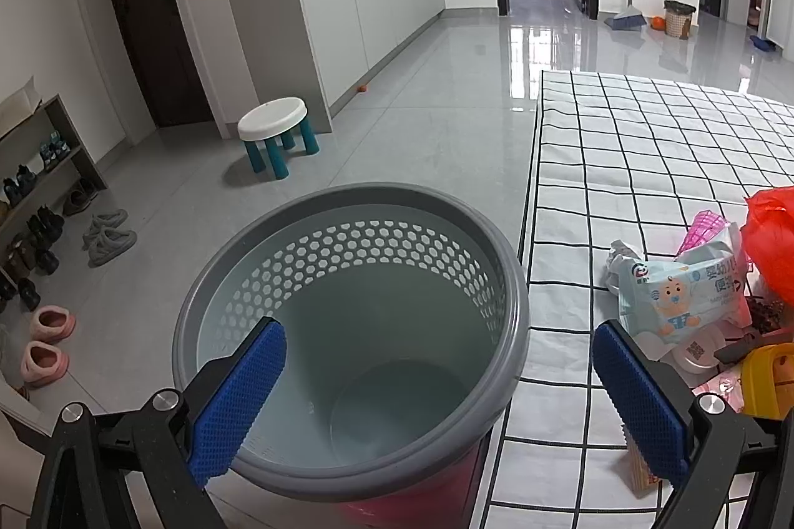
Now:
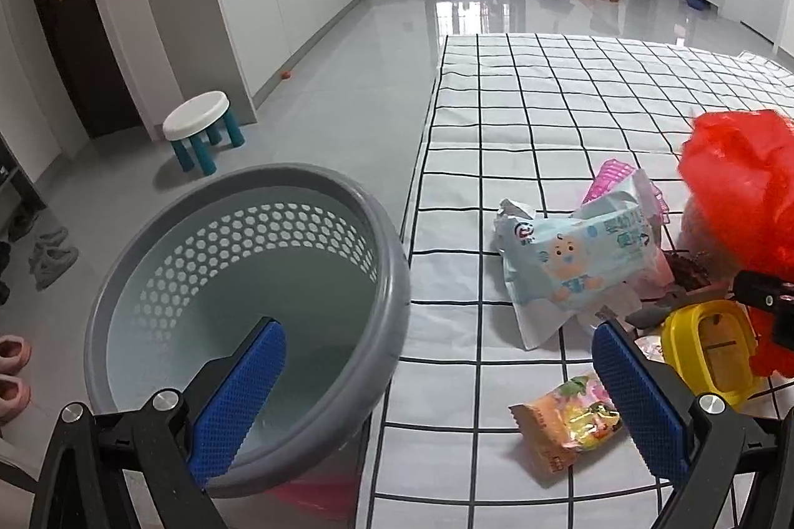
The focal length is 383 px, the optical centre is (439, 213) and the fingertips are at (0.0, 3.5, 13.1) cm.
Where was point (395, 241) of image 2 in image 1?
[518, 270]
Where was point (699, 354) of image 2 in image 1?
[772, 389]
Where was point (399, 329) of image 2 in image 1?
[523, 352]
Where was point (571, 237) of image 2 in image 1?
[679, 280]
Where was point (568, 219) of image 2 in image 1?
[674, 263]
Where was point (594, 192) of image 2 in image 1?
[691, 239]
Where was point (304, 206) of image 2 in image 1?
[416, 226]
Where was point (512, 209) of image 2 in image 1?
[624, 249]
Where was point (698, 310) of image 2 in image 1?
[772, 351]
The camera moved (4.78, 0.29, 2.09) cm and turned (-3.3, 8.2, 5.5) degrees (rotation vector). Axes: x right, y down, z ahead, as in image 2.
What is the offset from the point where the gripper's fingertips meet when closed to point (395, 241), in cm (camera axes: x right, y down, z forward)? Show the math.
Match in image 1: (518, 270)
Lens distortion: small
Without the rotation = (518, 270) rotated by (3.3, -8.2, -5.5) degrees = (466, 242)
Disparity in x = 466 − 395 = 71 px
Pixels from centre = 466 − 439 = 27 px
Depth = (focal length × move right − pixels from centre × move ahead) / disparity = (383 × 4.78 − 27 × 2.09) / 71 = (1830.74 − 56.43) / 71 = 1774.31 / 71 = 25.0 cm
Right of the camera = (x − centre x) × depth / focal length = (395 − 439) × 25.0 / 383 = -2.9 cm
Down from the camera = (y − centre y) × depth / focal length = (241 − 213) × 25.0 / 383 = 1.8 cm
From the fingertips = (right, down, depth) − fingertips = (-2.9, 1.8, 25.0) − (0.0, 3.5, 13.1) = (-2.9, -1.7, 11.9) cm
Between the fingers? no
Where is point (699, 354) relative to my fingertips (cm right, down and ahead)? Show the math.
Match in image 1: (772, 389)
Lens distortion: too large to triangulate
Depth by eye ≈ 14.9 cm
Right of the camera ≈ 12.9 cm
Down from the camera ≈ 7.0 cm
From the fingertips = (right, down, depth) − fingertips = (12.9, 7.0, 14.9) − (0.0, 3.5, 13.1) = (12.9, 3.5, 1.8) cm
Between the fingers? no
